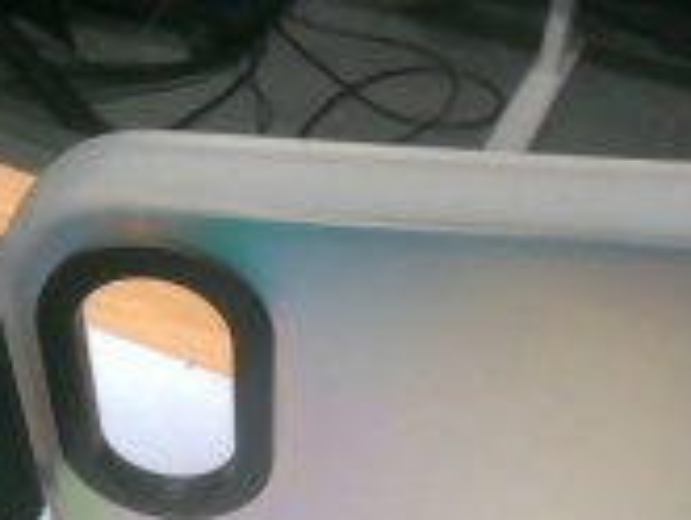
larger camera distance pixel <244, 6> or pixel <684, 467> = pixel <244, 6>
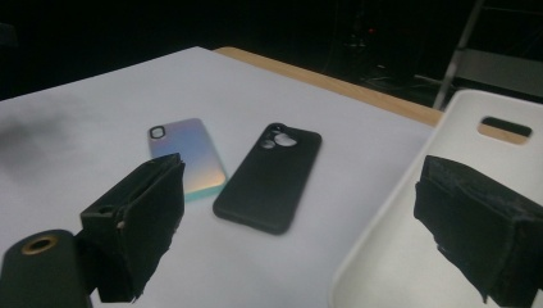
larger camera distance pixel <278, 104> or pixel <65, 200> = pixel <278, 104>
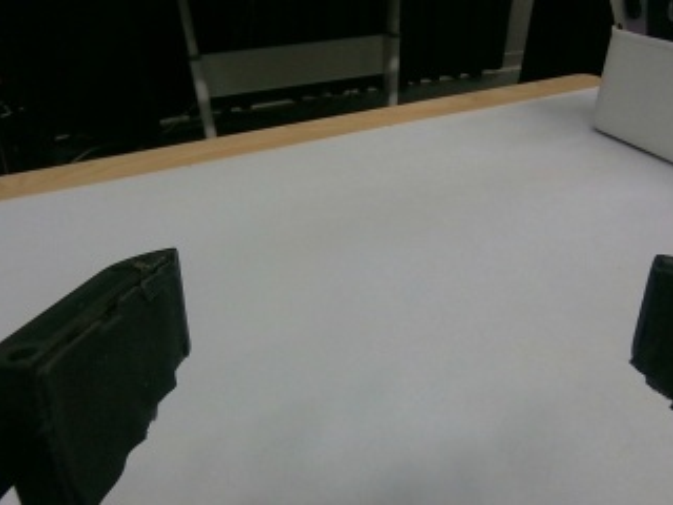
larger camera distance pixel <22, 289> or pixel <379, 160> = pixel <379, 160>
